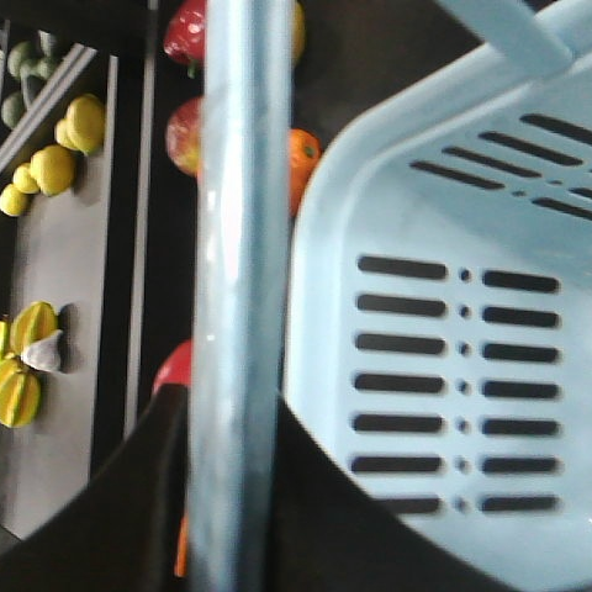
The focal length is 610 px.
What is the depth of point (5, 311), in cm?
129.5
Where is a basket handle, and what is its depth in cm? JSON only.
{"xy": [506, 24], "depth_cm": 15.0}
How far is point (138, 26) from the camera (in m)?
0.665
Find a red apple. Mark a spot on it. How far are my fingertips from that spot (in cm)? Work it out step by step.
Where the fingertips would meet: at (214, 420), depth ≈ 12.0 cm
Red apple: at (183, 132), depth ≈ 54.8 cm
Forward = object depth − fingertip depth = 54.8 − 12.0 = 42.8 cm
Right of the fingertips ≈ -2.7 cm
Down from the fingertips ≈ -15.2 cm
Total distance = √(forward² + right² + down²) = √(42.8² + (-2.7)² + (-15.2)²) = 45.5 cm
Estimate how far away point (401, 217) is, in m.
0.251
